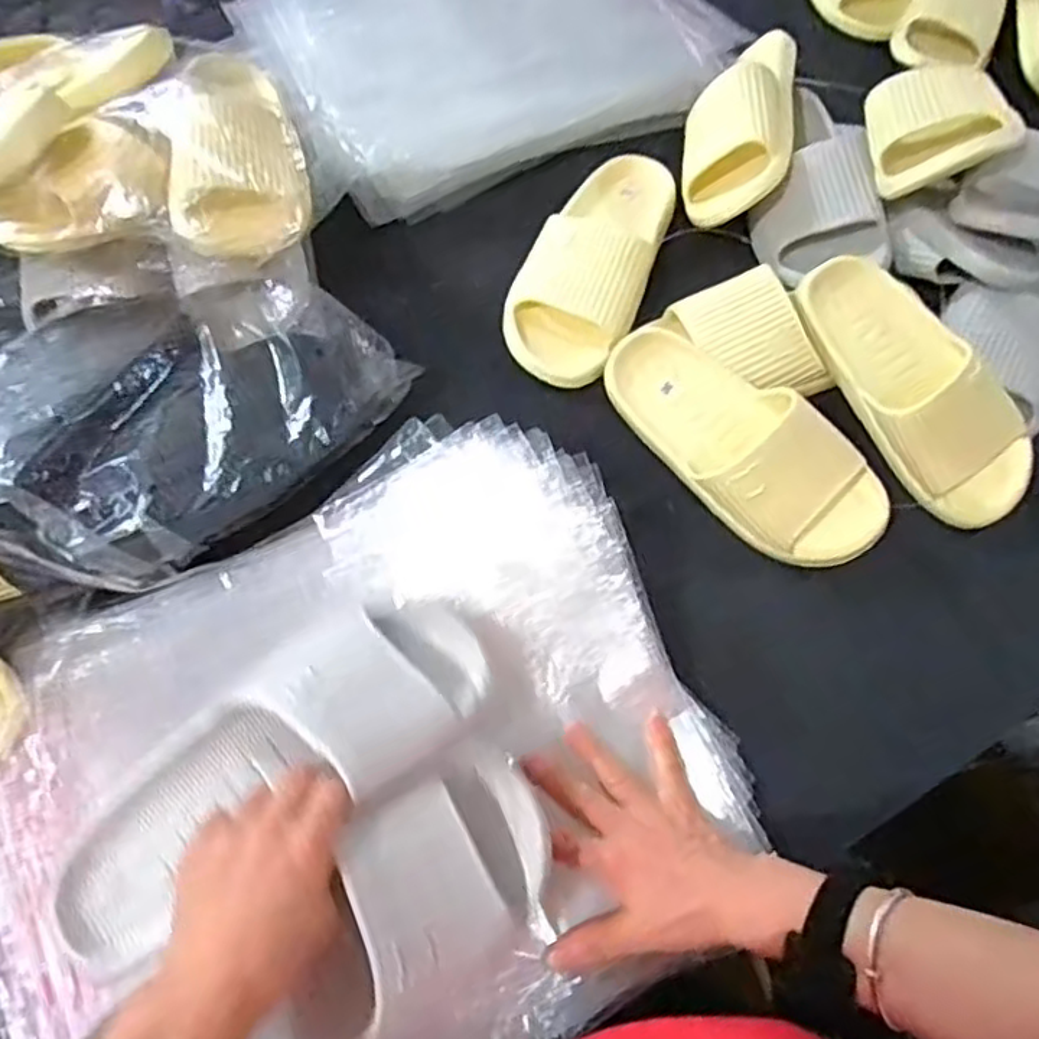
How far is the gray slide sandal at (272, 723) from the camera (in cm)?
45.6
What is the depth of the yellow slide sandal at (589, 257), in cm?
73.0
